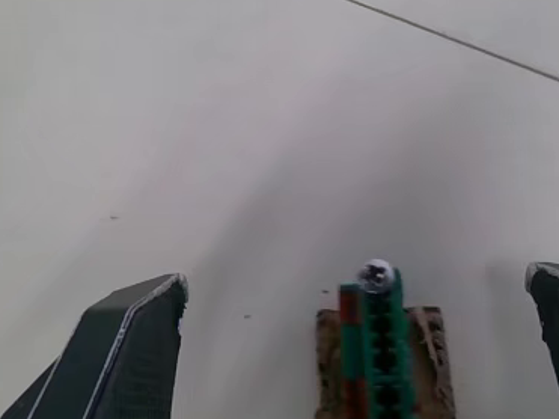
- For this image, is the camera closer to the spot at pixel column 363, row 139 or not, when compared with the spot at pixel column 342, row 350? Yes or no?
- no
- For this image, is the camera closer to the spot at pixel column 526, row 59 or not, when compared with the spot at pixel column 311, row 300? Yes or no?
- no
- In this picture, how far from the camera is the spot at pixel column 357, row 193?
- Close to 0.140m.
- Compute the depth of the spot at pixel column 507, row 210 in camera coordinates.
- Estimated at 0.133m.
